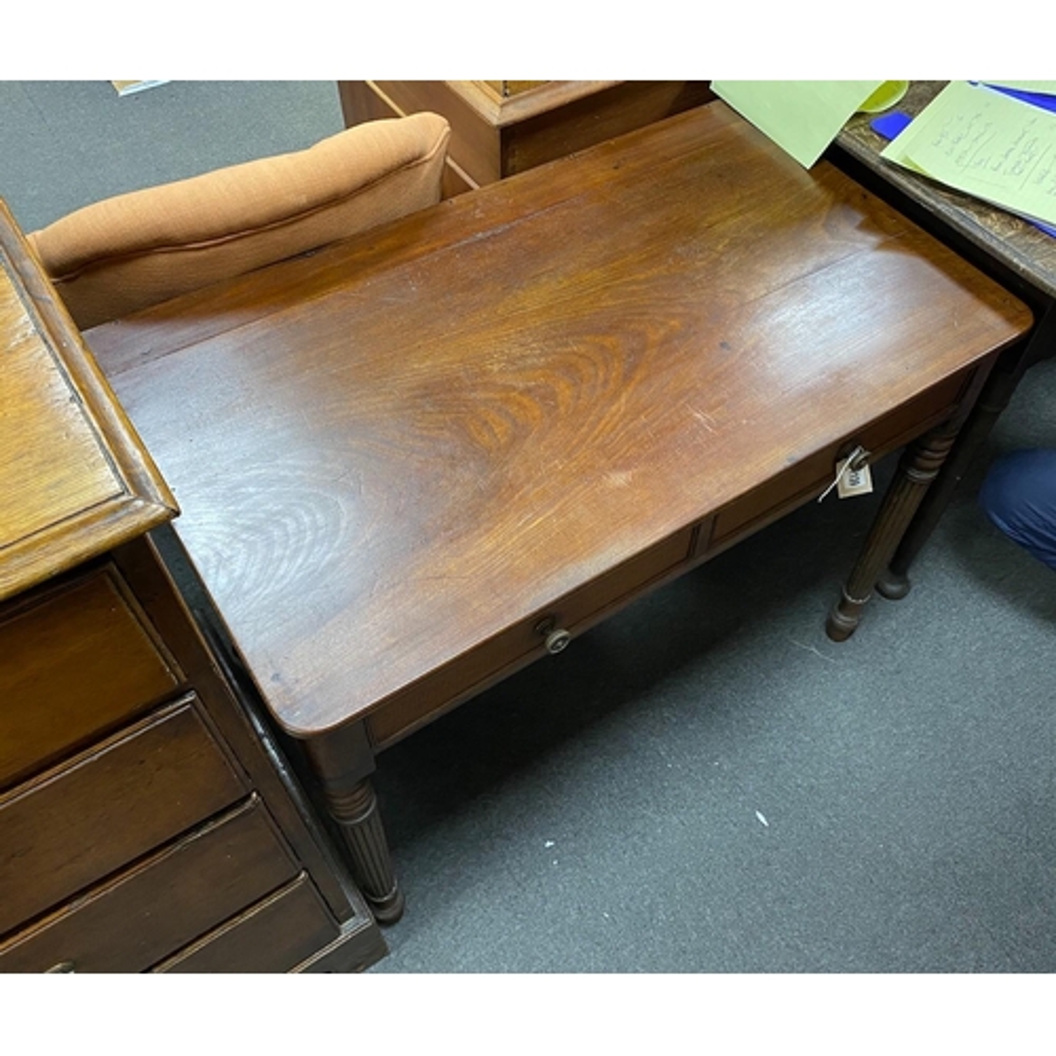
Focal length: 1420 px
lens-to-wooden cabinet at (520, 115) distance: 2.18 metres
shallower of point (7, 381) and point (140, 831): point (7, 381)
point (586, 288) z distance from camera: 1.96 metres
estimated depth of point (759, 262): 2.00 metres
